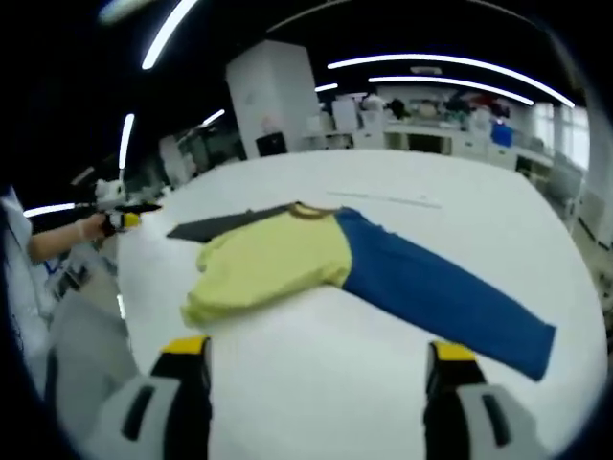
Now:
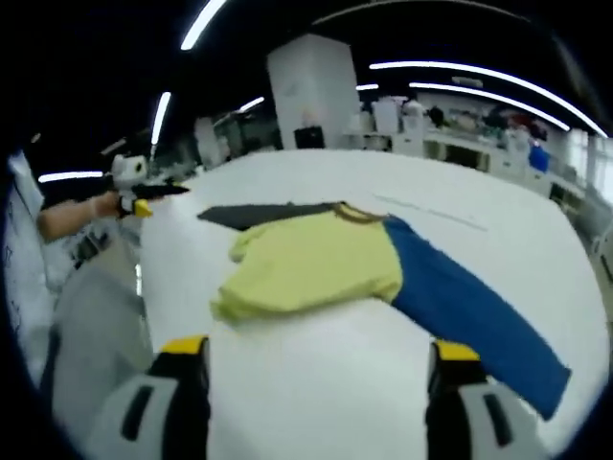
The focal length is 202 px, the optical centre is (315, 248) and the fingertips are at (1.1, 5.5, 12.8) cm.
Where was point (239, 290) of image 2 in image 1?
[203, 294]
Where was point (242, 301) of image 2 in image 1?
[205, 302]
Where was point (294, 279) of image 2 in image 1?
[250, 278]
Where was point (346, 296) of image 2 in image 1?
[298, 287]
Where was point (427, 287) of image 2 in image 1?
[377, 269]
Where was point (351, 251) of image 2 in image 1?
[303, 246]
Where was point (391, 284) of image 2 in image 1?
[338, 269]
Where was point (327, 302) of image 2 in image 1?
[280, 294]
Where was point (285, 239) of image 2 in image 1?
[244, 243]
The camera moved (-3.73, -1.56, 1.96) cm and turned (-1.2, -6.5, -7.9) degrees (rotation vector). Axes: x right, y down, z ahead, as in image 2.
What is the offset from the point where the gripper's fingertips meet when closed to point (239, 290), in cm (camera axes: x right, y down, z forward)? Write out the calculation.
Match in image 1: (203, 294)
Lens distortion: large, but it has little effect on this depth
Without the rotation = (203, 294) rotated by (1.2, 6.5, 7.9) degrees = (227, 274)
Shift in y = 274 - 290 = -16 px
Pixels from centre = 274 - 248 = 26 px
Depth = (focal length * move down - pixels from centre * move ahead) / shift = (202 * (-1.56) - 26 * 1.96) / (-16) = (-315.12 - 50.96) / (-16) = -366.08 / (-16) = 22.9 cm
Right of the camera ≈ -9.1 cm
Down from the camera ≈ 5.0 cm
Offset = (right, down, depth) - fingertips = (-9.1, 5.0, 22.9) - (1.1, 5.5, 12.8) = (-10.2, -0.5, 10.1) cm
Is that point where the fingertips would close? no
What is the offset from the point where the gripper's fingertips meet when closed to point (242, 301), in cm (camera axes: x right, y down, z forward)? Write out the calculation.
Match in image 1: (205, 302)
Lens distortion: too large to triangulate
Depth ≈ 22.0 cm
Right of the camera ≈ -8.5 cm
Down from the camera ≈ 6.2 cm
Offset = (right, down, depth) - fingertips = (-8.5, 6.2, 22.0) - (1.1, 5.5, 12.8) = (-9.6, 0.7, 9.2) cm
Is that point where the fingertips would close? no
